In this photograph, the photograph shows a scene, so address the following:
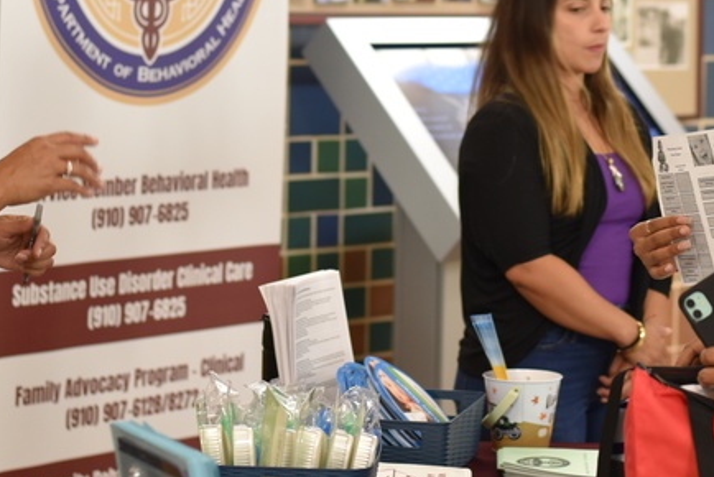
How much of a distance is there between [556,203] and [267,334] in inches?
40.0

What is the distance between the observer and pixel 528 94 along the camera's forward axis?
136 inches

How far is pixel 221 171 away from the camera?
410 centimetres

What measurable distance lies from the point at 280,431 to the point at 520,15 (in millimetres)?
1676

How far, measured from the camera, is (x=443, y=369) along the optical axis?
4.48 m

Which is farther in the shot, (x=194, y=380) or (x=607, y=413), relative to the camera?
(x=194, y=380)

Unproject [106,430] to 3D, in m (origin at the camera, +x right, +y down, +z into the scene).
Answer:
(-0.55, 0.42, 3.95)

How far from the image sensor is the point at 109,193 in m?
3.91

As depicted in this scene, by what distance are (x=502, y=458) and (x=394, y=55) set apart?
2.31m

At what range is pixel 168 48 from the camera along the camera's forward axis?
13.0ft

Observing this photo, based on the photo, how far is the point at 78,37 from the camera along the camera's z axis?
3.83 metres

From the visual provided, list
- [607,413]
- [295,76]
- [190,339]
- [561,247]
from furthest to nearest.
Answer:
[295,76] > [190,339] > [561,247] > [607,413]

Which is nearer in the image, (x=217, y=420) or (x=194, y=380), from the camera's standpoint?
(x=217, y=420)

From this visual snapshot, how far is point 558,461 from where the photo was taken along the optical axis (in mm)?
2502

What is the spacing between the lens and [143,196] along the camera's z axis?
3.97 m

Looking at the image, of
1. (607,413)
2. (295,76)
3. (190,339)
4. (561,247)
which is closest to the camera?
(607,413)

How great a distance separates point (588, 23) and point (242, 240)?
1077 millimetres

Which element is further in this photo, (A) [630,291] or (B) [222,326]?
(B) [222,326]

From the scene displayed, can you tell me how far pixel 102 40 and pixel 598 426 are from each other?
138cm

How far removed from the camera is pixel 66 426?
154 inches

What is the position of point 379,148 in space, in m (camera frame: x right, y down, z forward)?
(0.06, -0.23, 4.44)

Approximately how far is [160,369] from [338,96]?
37.4 inches

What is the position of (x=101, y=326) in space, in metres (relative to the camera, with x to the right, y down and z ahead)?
(-0.56, 0.19, 3.93)
